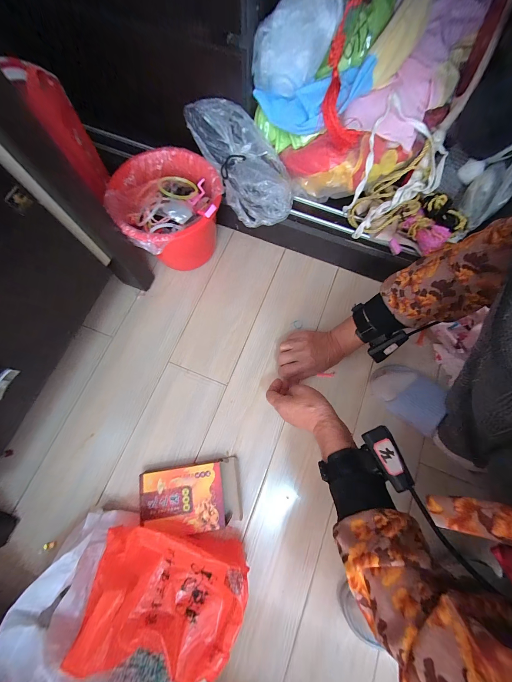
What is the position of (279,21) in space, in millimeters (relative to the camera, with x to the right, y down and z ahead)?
(33, -444, 347)

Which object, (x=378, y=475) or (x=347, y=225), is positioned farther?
(x=347, y=225)

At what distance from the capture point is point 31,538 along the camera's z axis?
0.425 m

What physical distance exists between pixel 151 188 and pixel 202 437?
466 mm

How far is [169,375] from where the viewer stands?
507mm

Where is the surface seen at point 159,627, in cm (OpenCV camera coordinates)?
(-13.5, 40.2, 35.0)

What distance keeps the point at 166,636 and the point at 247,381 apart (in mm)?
377

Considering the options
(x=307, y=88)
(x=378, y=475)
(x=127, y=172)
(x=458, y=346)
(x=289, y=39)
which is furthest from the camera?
(x=458, y=346)

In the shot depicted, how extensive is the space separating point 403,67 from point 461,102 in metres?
0.125

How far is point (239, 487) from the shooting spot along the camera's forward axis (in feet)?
1.477

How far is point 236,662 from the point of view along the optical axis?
0.383 metres

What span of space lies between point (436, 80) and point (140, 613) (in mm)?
927

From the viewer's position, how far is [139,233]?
40.6 cm

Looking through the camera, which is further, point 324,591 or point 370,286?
point 370,286

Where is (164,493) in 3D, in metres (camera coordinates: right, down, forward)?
(-0.156, 0.259, 0.423)

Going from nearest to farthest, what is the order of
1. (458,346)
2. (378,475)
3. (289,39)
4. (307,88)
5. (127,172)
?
(378,475) < (289,39) < (307,88) < (127,172) < (458,346)

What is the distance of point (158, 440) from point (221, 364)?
0.186 metres

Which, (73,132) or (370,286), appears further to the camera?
(370,286)

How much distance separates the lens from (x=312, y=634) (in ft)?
1.345

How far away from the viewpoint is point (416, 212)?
463 millimetres

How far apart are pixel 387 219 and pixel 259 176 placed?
0.830 ft

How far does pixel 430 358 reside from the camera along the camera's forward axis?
0.529 meters

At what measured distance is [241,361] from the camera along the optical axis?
0.518 m
